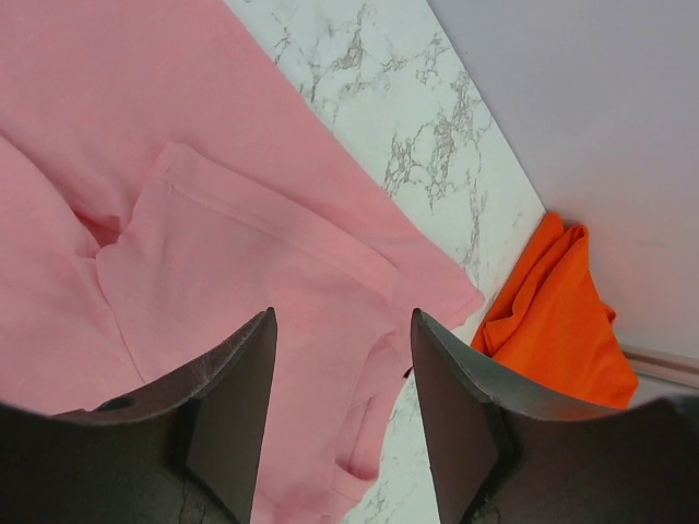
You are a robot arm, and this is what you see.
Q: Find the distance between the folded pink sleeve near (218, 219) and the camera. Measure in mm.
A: Roughly 236 mm.
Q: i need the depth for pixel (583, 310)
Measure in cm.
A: Roughly 43 cm.
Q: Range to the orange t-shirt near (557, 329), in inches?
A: Roughly 15 in.
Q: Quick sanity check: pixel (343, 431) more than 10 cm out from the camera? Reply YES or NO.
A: YES.
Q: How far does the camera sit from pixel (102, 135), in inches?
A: Roughly 8 in.
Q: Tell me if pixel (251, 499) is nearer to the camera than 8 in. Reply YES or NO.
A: YES.
